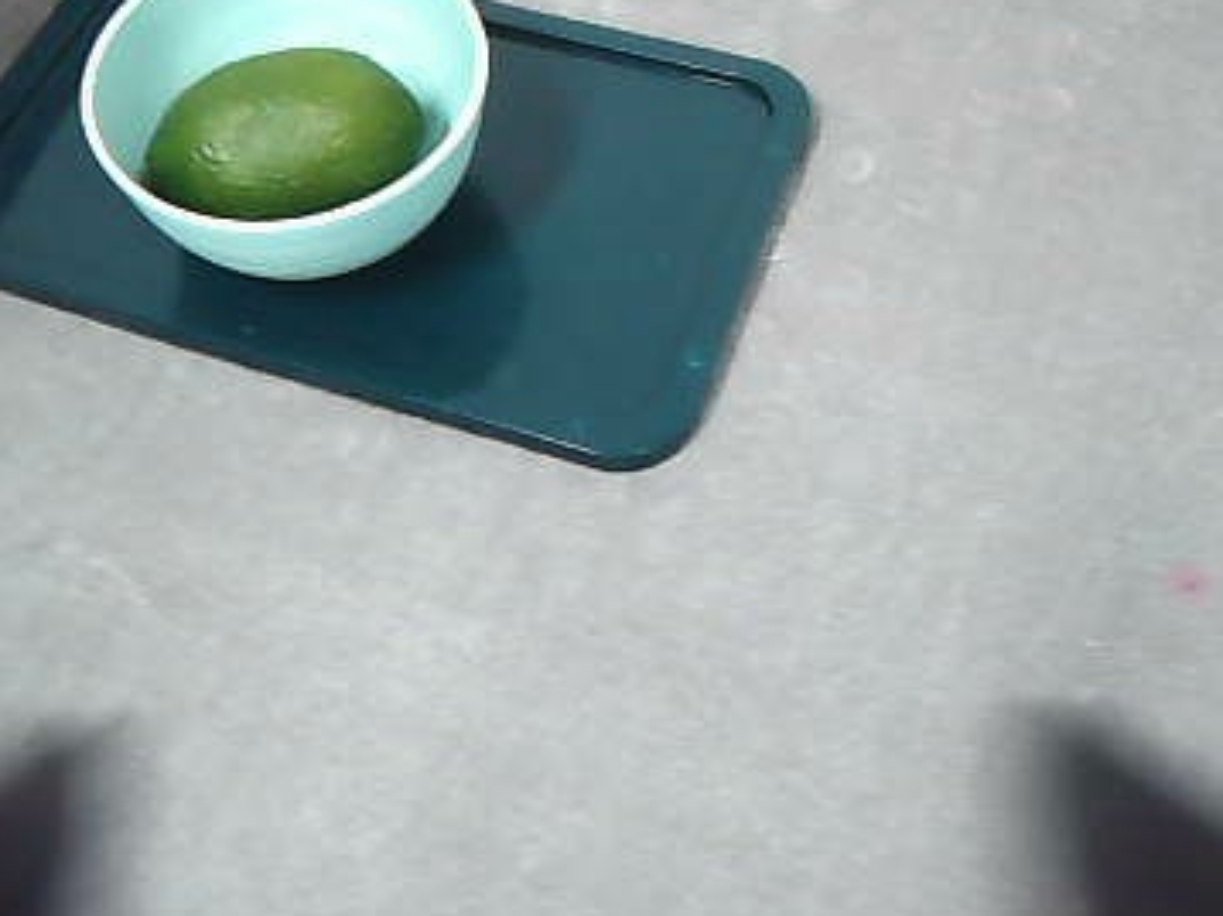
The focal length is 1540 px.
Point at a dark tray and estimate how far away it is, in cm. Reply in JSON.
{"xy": [609, 275], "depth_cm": 48.0}
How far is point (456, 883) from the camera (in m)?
0.383
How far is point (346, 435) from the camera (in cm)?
45.7
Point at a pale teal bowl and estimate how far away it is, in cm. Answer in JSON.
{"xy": [438, 46], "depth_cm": 47.4}
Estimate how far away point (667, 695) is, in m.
0.407
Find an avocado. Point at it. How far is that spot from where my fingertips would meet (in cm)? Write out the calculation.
Where the fingertips would meet: pixel (579, 754), depth ≈ 12.3 cm
Avocado: pixel (281, 138), depth ≈ 44.5 cm
Ahead = object depth - fingertip depth = 44.5 - 12.3 = 32.2 cm
Right of the fingertips ≈ -8.3 cm
Down from the fingertips ≈ -10.1 cm
Straight-line distance = √(ahead² + right² + down²) = √(32.2² + (-8.3)² + (-10.1)²) = 34.8 cm
